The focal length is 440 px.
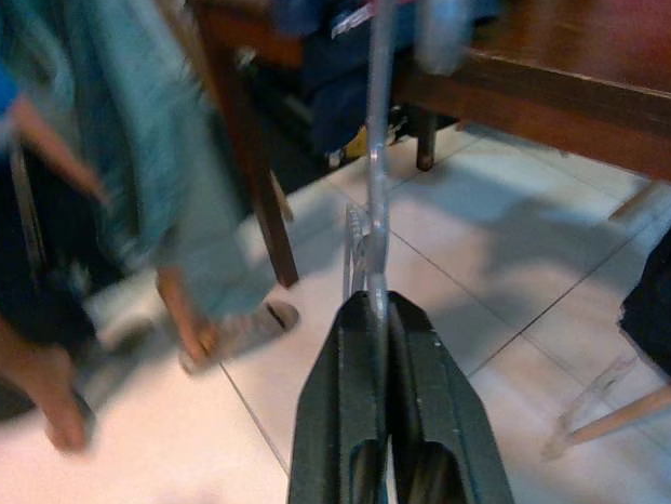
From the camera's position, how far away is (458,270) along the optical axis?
1.056m

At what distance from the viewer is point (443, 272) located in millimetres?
1060

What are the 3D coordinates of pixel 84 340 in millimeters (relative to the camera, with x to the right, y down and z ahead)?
(-581, 204, 1006)

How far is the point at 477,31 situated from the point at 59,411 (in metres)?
0.920

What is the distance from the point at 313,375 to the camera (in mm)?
79

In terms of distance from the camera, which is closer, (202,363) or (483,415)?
(483,415)

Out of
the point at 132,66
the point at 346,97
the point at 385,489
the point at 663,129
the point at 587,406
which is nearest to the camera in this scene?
the point at 385,489

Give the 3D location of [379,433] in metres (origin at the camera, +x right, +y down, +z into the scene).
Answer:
(0.007, 0.028, 0.068)

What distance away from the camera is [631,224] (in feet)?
3.536

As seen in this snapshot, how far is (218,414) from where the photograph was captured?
2.879 ft

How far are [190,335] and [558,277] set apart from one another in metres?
0.829

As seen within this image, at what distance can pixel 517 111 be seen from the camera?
0.380m

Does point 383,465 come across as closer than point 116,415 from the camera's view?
Yes

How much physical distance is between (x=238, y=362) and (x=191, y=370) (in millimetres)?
98

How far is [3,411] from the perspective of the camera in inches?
34.94

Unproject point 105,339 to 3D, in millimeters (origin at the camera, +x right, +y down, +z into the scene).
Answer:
(-540, 204, 1020)

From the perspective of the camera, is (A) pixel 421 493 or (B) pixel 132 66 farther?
(B) pixel 132 66

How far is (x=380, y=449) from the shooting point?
0.221 feet

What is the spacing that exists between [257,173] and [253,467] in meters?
0.548

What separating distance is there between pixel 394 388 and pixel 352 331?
0.042ft

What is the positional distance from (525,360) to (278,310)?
530 mm

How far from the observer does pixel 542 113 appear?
1.193ft

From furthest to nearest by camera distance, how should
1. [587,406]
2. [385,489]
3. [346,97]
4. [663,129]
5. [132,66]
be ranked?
[587,406] → [132,66] → [346,97] → [663,129] → [385,489]
